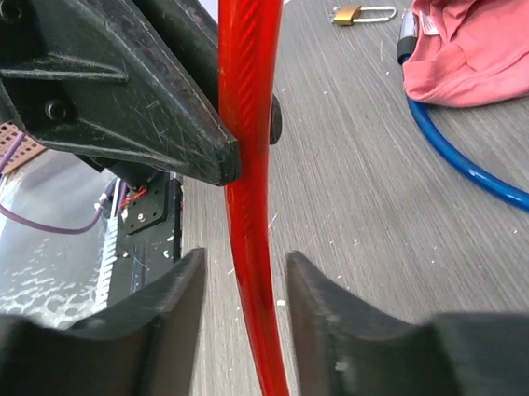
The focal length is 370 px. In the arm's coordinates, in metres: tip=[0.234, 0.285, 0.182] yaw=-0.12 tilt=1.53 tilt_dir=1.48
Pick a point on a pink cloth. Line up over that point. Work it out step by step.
Pink cloth: pixel (484, 50)
Where the gripper would land: (245, 256)
Error right in the picture: about 0.170 m
Error up in the picture: about 0.249 m
Picture right, in the arm's axes = (cos(yaw), sin(yaw)) = (cos(-0.12), sin(-0.12)) = (0.993, -0.120)
Picture up, in the arm's axes = (-sin(yaw), cos(yaw)) = (0.120, 0.993)
Move = error right * picture right + error up * picture up = 0.170 * (0.993, -0.120) + 0.249 * (0.120, 0.993) = (0.199, 0.227) m
Goal = tip + move = (0.234, 0.285) + (0.199, 0.227) = (0.433, 0.512) m
Distance to move = sqrt(0.199^2 + 0.227^2) = 0.302 m
Lined up before moving (within 0.02 m)? 0.302 >= 0.02, so no
